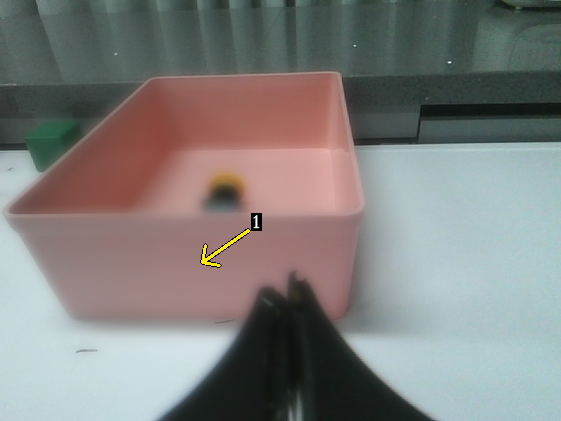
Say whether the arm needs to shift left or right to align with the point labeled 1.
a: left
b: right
a
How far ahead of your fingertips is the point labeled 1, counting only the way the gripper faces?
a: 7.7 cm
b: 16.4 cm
b
